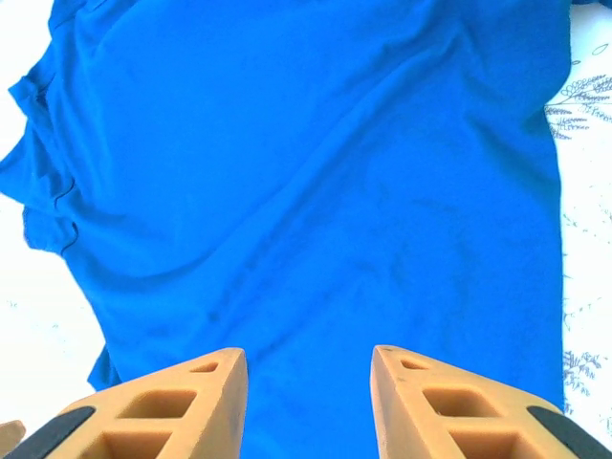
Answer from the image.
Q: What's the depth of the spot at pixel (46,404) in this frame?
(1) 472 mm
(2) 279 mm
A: (1)
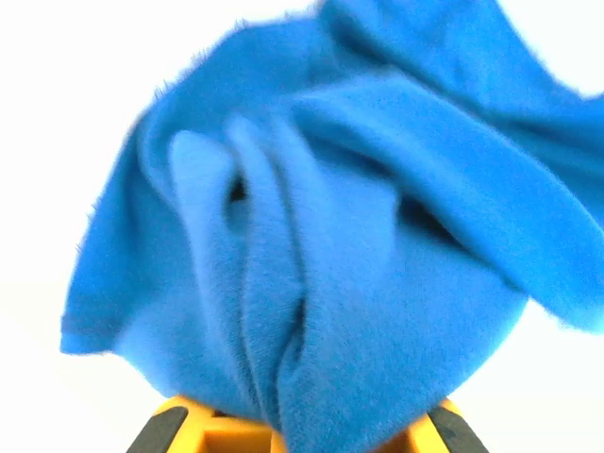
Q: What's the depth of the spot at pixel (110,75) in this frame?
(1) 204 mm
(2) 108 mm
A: (1)
